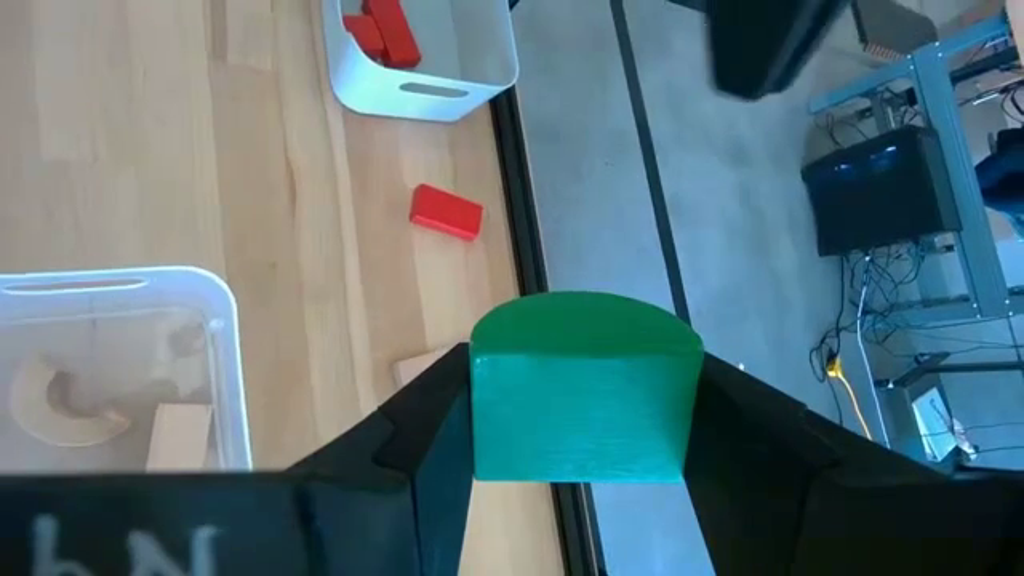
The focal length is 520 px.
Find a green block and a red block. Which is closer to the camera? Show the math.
Green block: at (584, 357), depth ~ 8.7 cm
Red block: at (445, 213), depth ~ 44.7 cm
Compare the depths: 8.7 < 44.7
Closer: green block
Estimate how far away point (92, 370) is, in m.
0.309
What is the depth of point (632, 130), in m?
1.867
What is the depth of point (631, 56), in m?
1.935
